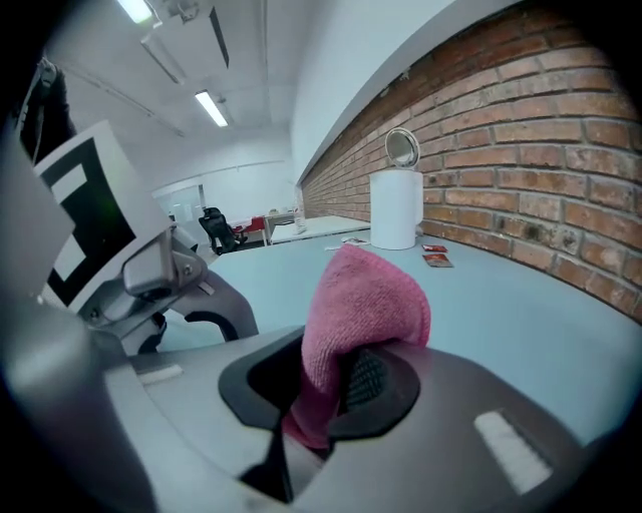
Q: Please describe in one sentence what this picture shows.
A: A gripper holds a pink cloth above a light blue table, on which a white container with a raised round lid stands near a brick wall.
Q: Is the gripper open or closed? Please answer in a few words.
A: Closed around a pink cloth.
Q: Less than 4 cm from the camera: is that where pixel (337, 373) is?
A: No.
Q: Camera distance of pixel (240, 225)? Round it.
A: Approximately 285 cm.
Q: Who's closer to the camera, the pink cloth at (366, 302) or pixel (416, 160)?
A: The pink cloth at (366, 302).
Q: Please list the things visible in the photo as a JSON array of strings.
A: ["pink cloth", "gripper", "white container with a raised round lid", "small red packets", "light blue table", "brick wall", "black office chair", "black and white marker", "ceiling lights"]
Q: I want to know how far pixel (339, 143) is from the camera. Round it.
A: Approximately 108 cm.
